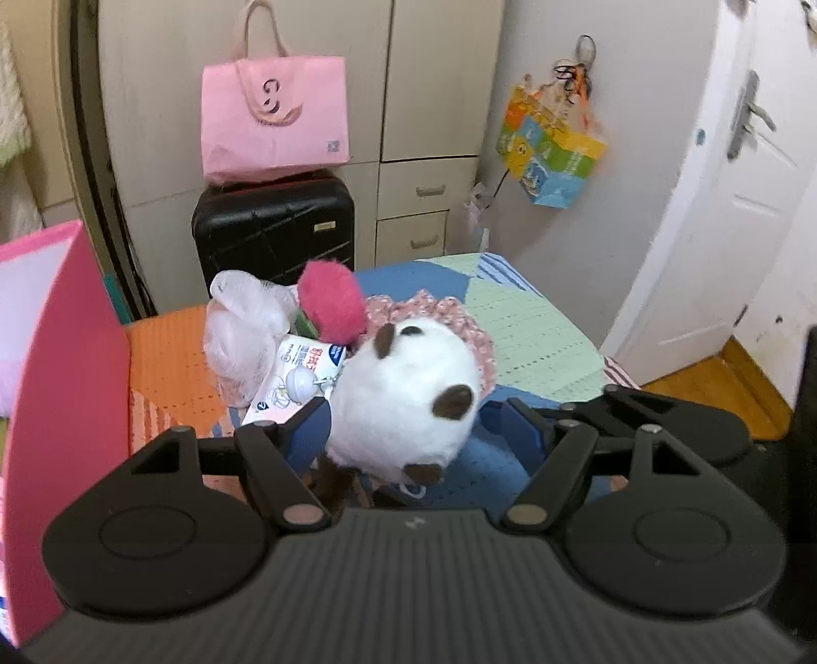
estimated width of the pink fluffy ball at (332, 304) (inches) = 1.6
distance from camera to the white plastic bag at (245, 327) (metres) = 0.193
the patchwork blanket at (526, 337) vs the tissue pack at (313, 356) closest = tissue pack
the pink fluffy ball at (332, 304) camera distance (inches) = 8.9
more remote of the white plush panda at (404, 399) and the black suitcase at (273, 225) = black suitcase
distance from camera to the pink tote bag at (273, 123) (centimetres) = 66.4
